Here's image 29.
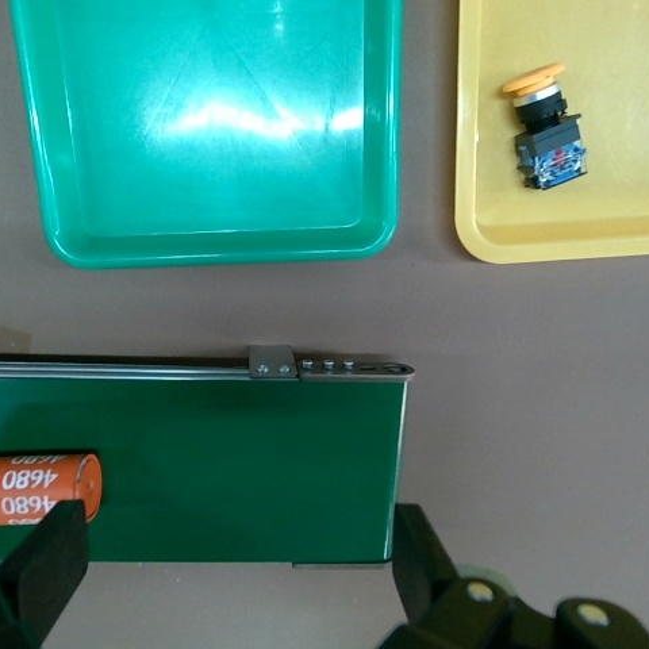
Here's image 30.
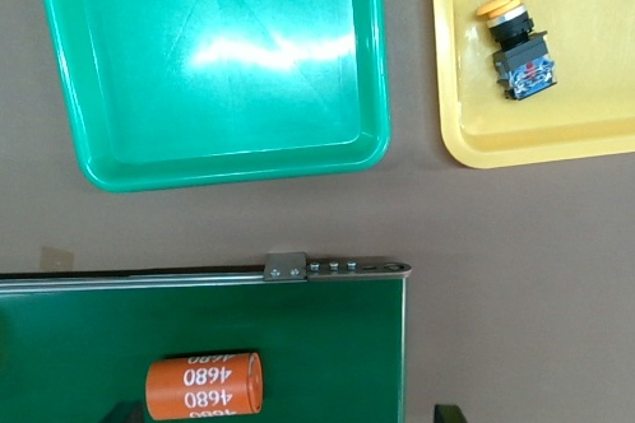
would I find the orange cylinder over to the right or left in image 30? left
